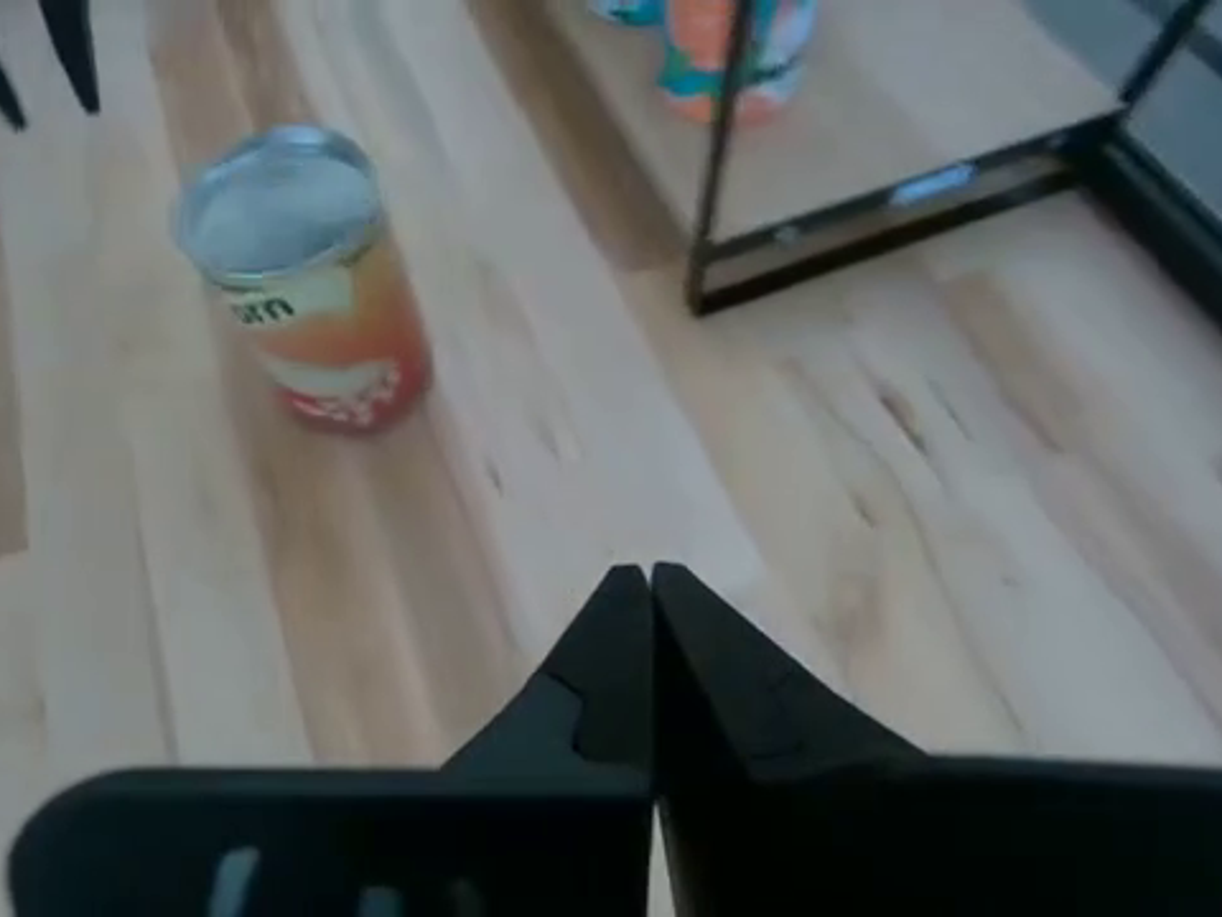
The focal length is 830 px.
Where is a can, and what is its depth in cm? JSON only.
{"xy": [283, 240], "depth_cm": 27.1}
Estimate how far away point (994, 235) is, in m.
0.376
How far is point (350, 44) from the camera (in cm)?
45.7
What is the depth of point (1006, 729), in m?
0.278
